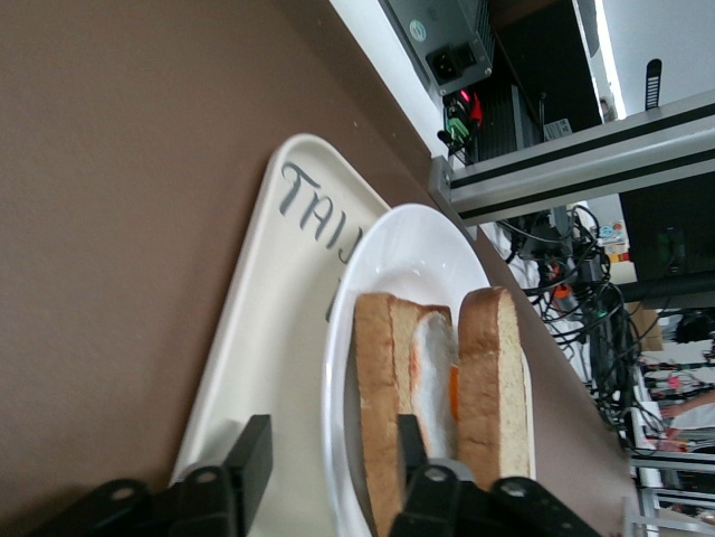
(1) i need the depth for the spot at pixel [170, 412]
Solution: 14.2 cm
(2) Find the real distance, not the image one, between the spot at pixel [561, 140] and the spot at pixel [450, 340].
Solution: 19.6 cm
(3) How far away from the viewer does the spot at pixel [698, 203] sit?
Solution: 74.4 cm
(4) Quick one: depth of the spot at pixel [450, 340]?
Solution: 23.5 cm
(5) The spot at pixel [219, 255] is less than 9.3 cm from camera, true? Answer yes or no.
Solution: No
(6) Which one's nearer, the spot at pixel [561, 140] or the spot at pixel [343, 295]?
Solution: The spot at pixel [343, 295]
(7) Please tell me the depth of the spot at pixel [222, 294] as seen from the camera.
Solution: 16.8 cm
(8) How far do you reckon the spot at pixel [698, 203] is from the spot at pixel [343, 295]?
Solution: 83.0 cm
